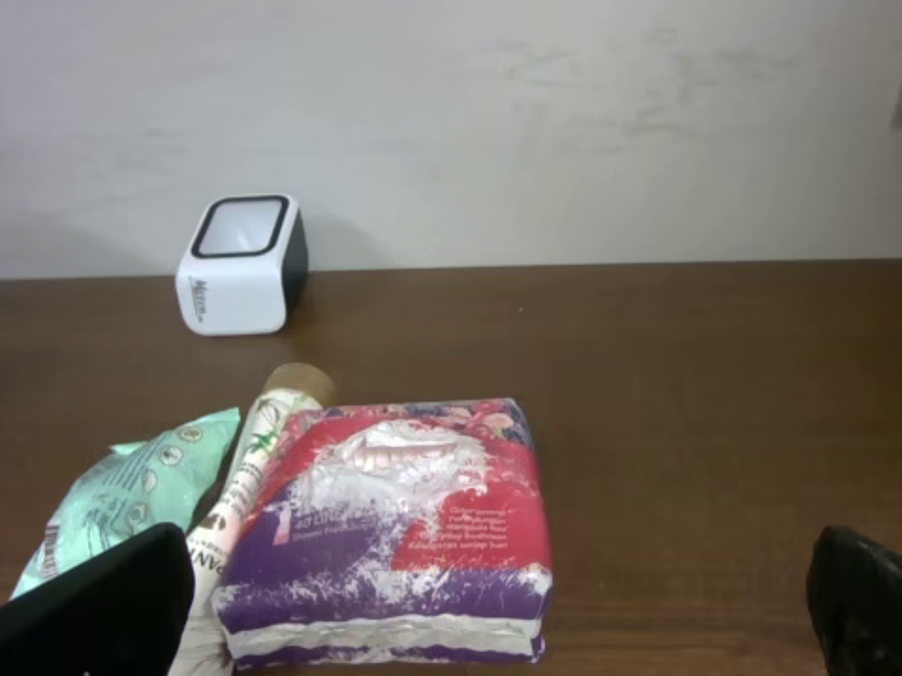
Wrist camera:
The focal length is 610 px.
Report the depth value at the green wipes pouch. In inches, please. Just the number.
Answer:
11.6
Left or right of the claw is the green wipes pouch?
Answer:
left
